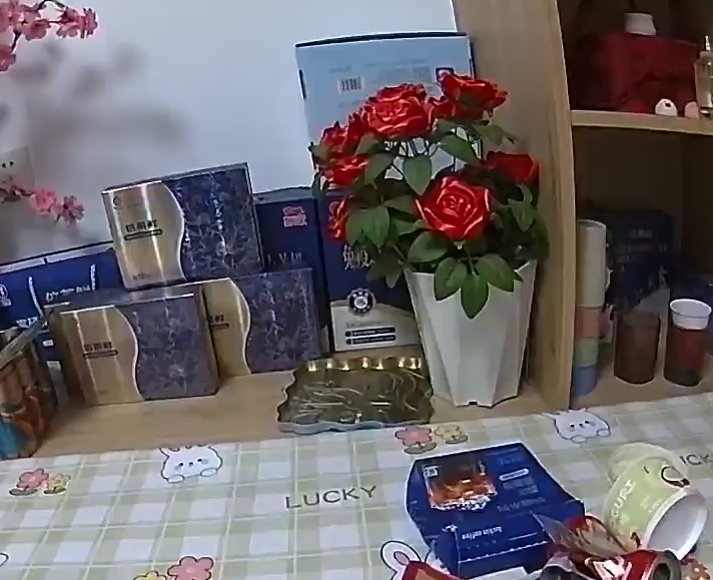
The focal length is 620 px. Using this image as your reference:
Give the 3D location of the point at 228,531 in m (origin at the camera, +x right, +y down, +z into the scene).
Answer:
(-0.119, 0.229, 0.545)

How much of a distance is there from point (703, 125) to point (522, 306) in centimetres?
35.2

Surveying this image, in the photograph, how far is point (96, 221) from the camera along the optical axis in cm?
103.2

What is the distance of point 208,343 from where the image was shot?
909 mm

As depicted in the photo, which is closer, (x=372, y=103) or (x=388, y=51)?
(x=372, y=103)

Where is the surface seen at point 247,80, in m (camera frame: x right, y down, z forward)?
(-0.166, -0.358, 0.990)

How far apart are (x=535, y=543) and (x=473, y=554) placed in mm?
53

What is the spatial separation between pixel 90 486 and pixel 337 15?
821 mm

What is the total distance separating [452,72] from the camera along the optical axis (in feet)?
3.063

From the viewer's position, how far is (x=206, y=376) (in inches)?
35.53

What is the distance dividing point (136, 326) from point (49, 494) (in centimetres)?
31.4

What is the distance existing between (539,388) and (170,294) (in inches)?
21.45

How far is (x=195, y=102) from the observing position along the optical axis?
0.993 meters

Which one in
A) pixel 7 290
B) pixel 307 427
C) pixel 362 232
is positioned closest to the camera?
pixel 362 232

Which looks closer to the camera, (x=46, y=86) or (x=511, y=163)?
(x=511, y=163)

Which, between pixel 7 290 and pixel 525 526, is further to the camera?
pixel 7 290

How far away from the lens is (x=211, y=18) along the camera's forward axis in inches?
37.66

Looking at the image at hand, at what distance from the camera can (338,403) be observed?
845 millimetres

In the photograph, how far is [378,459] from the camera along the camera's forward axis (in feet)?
2.146

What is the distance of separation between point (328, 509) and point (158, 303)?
43.7 centimetres

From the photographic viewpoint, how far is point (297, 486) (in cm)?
61.3

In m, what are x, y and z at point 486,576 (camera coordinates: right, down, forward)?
(0.110, 0.216, 0.440)

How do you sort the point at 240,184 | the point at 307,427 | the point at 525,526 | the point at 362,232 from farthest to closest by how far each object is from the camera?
the point at 240,184 > the point at 307,427 > the point at 362,232 > the point at 525,526
